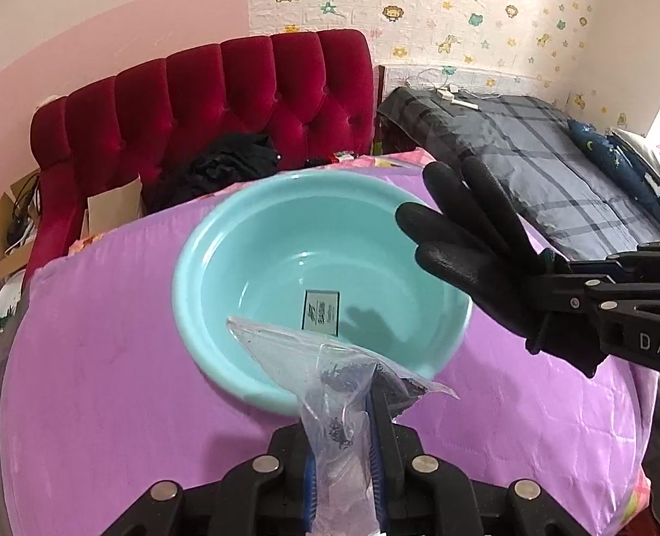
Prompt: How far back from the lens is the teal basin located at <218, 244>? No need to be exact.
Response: 13in

